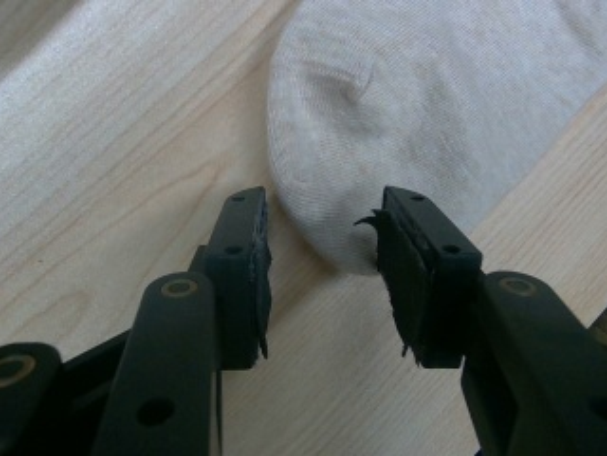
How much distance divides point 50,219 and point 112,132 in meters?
0.027

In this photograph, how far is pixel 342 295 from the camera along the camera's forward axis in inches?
4.76

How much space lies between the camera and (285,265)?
11.6 cm

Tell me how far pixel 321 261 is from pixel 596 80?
0.105 m

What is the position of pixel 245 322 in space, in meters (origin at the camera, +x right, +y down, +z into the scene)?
(-0.011, 0.018, 0.077)

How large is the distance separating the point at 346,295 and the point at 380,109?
54 millimetres

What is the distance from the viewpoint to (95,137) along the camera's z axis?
102mm

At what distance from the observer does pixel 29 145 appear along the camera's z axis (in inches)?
3.90

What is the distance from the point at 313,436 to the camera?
0.124m

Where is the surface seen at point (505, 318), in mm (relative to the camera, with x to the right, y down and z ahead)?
(32, 14, 65)

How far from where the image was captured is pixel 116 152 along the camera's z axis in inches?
4.07

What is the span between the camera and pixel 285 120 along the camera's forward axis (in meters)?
0.111

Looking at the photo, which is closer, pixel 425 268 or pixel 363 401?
pixel 425 268

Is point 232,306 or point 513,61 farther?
point 513,61

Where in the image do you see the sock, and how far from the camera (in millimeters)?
(423, 114), 120 millimeters

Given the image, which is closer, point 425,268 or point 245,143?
point 425,268

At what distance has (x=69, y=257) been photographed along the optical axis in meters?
0.104

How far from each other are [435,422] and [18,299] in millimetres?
127
